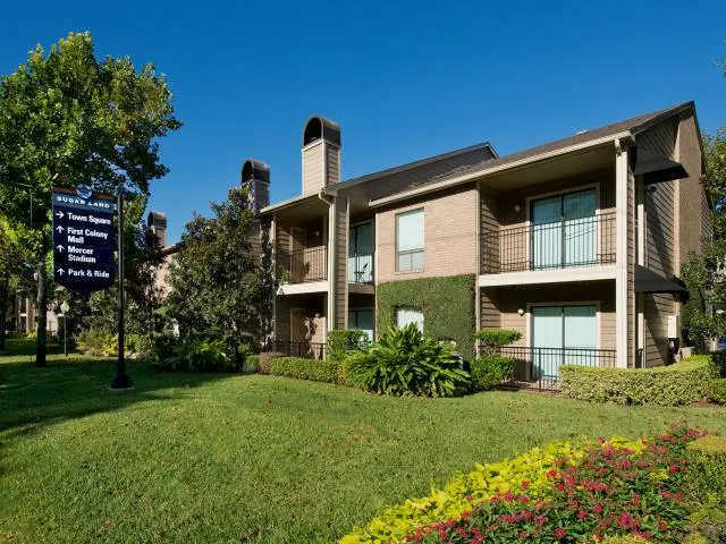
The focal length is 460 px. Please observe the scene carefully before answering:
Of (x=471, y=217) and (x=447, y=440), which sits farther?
(x=471, y=217)

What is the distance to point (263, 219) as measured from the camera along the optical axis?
59.9ft

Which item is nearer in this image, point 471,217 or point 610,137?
point 610,137

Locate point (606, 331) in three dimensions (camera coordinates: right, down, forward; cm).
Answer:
(633, 155, 1202)

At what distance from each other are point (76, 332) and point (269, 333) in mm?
14975

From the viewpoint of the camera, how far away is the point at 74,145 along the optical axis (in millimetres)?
15984

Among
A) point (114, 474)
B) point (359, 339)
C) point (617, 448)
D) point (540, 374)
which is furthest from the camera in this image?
point (359, 339)

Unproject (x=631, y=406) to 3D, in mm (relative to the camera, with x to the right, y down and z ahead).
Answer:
(5497, 2754, 9469)

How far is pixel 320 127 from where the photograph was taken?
671 inches

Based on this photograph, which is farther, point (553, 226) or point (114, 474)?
point (553, 226)

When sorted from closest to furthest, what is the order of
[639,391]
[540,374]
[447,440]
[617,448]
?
[617,448]
[447,440]
[639,391]
[540,374]

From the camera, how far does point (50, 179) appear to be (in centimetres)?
1636

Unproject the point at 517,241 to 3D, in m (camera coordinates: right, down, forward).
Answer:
(4.68, -0.91, 13.98)

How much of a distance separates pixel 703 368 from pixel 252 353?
13018mm

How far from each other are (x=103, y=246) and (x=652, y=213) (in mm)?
14810

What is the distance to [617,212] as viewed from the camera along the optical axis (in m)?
10.7

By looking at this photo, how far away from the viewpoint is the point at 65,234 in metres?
10.6

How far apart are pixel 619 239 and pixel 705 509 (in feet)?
28.2

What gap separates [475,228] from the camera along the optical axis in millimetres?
13461

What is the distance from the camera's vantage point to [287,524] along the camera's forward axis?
163 inches

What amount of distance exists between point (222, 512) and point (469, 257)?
10523 mm

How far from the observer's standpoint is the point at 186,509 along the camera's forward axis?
4.44m

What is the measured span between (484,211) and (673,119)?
21.3ft
